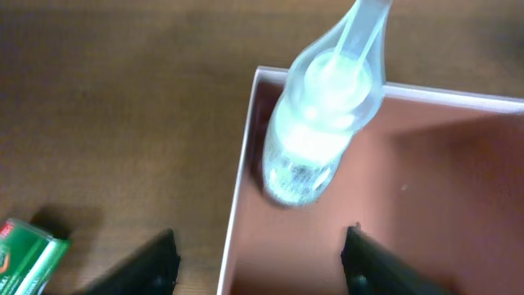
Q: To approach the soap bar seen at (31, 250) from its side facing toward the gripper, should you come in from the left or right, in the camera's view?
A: Right.
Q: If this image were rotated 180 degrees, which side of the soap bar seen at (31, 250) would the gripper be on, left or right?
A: Left.
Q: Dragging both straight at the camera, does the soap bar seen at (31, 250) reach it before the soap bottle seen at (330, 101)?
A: No.
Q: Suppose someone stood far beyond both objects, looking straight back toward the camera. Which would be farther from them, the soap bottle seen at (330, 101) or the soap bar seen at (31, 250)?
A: The soap bottle.
